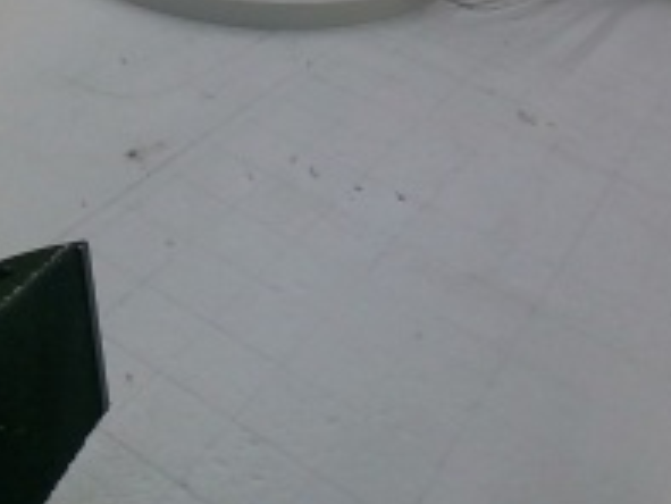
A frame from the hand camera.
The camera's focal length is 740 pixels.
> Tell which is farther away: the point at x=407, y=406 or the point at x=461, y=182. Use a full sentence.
Of the point at x=407, y=406 and the point at x=461, y=182, the camera is farther from the point at x=461, y=182.
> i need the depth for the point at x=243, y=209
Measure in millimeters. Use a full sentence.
The photo places the point at x=243, y=209 at a depth of 233 millimeters.
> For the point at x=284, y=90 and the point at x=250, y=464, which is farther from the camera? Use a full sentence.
Given the point at x=284, y=90 and the point at x=250, y=464, the farther one from the lens is the point at x=284, y=90.
